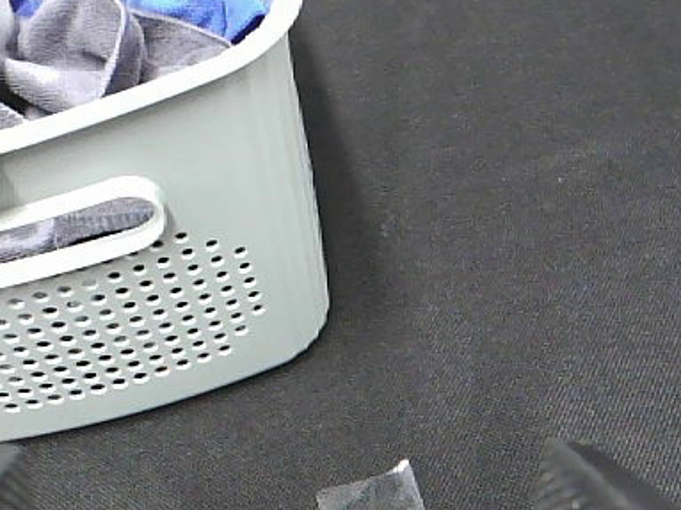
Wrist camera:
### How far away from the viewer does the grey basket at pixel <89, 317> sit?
~35.8cm.

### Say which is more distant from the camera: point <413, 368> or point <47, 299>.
Point <413, 368>.

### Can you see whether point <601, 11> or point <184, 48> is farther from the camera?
Point <601, 11>.

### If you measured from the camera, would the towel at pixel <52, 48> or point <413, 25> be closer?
The towel at pixel <52, 48>.

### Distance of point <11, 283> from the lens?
~32.5cm.

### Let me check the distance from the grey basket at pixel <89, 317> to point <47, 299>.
~2.1cm.

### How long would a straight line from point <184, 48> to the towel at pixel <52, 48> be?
~7.2cm.

